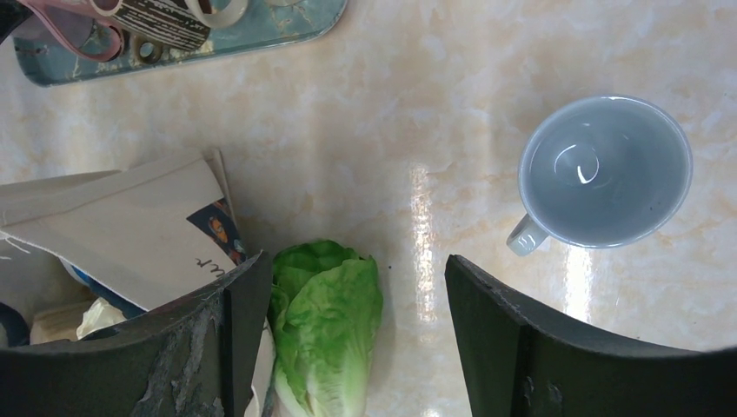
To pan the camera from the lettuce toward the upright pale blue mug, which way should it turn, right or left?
right

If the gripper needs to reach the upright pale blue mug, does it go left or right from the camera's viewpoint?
right

